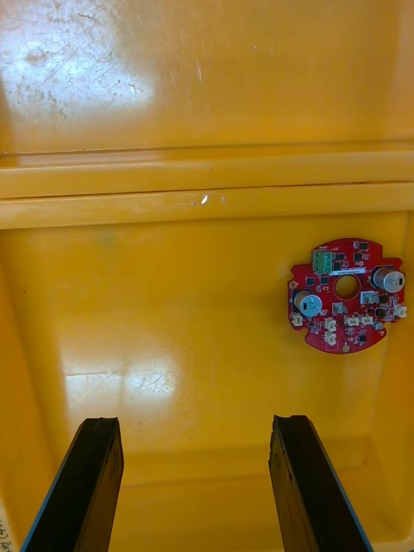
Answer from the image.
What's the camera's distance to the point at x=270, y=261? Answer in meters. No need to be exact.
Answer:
0.25 m
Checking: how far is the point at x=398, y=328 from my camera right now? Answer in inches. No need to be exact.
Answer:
11 in
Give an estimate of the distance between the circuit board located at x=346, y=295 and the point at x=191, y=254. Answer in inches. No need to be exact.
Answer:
5 in
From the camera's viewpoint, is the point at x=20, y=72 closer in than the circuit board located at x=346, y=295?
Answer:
Yes
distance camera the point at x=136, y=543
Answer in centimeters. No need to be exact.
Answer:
29 cm
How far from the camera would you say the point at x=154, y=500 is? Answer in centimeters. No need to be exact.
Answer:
32 cm
